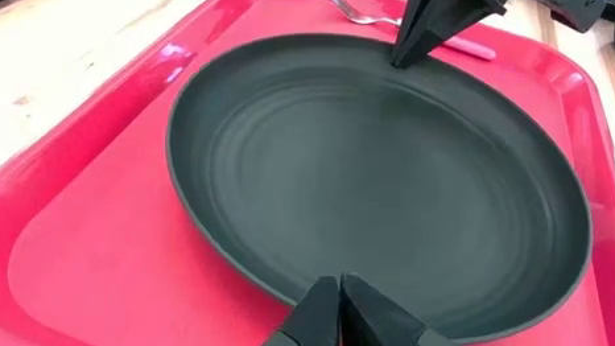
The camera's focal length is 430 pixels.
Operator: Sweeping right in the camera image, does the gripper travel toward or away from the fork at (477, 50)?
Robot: toward
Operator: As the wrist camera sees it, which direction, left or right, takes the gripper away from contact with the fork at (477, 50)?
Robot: left
